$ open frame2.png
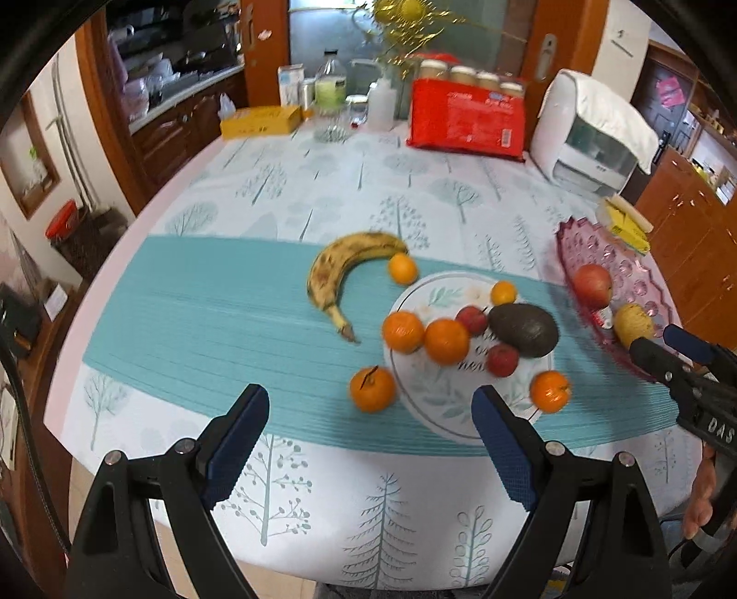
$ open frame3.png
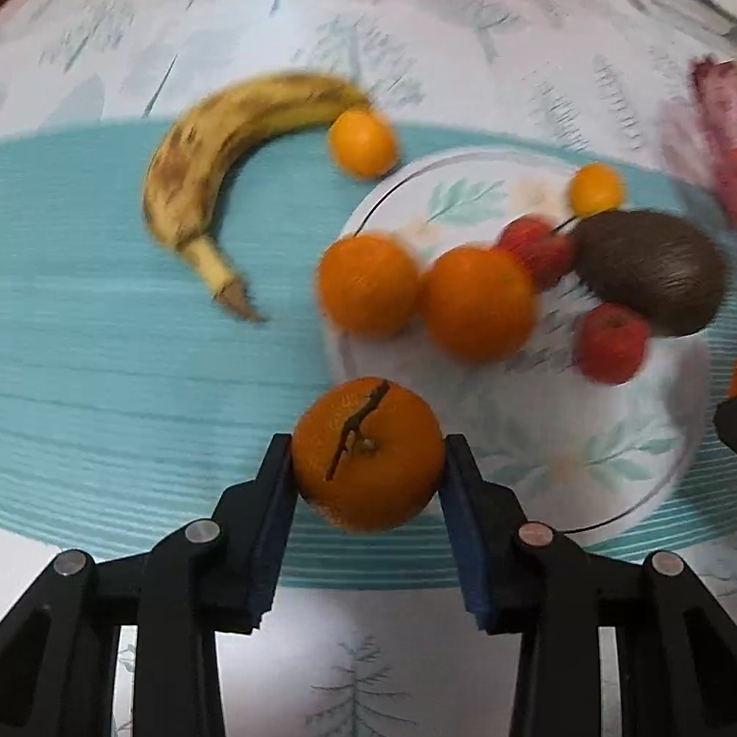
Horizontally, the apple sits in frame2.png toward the right.
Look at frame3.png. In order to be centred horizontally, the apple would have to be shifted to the left.
